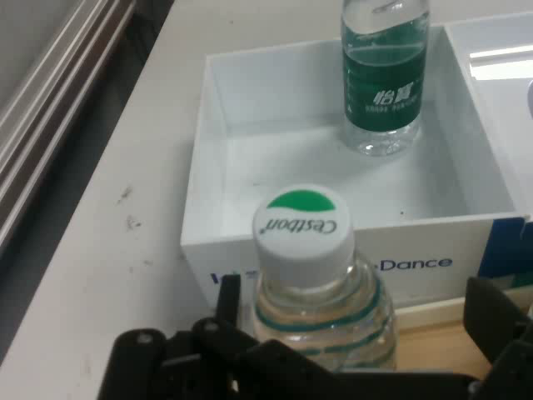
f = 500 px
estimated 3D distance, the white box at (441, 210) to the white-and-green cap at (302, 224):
25.6 cm
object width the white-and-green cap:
3.0 cm
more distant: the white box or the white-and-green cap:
the white box
